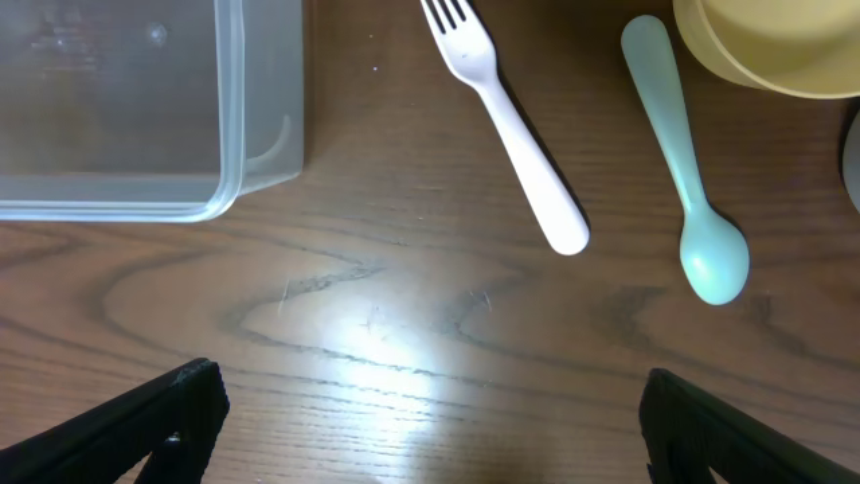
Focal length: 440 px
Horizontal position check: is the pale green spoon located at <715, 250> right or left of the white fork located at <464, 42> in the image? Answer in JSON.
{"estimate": "right"}
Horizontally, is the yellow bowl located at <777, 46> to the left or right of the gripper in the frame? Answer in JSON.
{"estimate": "right"}
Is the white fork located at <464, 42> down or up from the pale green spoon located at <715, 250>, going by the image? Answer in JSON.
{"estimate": "up"}
